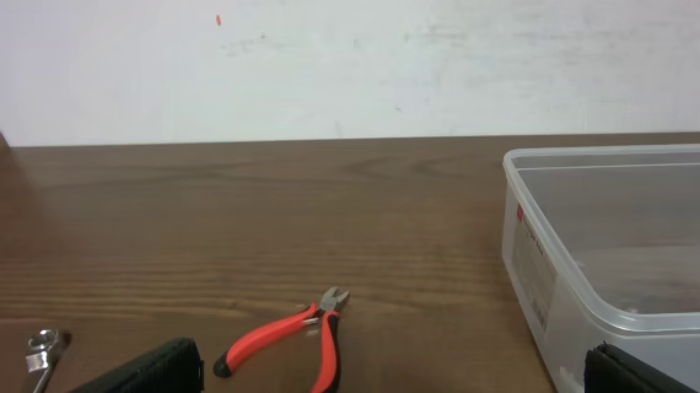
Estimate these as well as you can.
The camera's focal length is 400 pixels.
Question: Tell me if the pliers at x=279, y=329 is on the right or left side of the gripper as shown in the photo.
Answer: left

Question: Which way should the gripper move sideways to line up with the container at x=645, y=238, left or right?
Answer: right

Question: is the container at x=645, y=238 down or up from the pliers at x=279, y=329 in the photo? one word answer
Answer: up

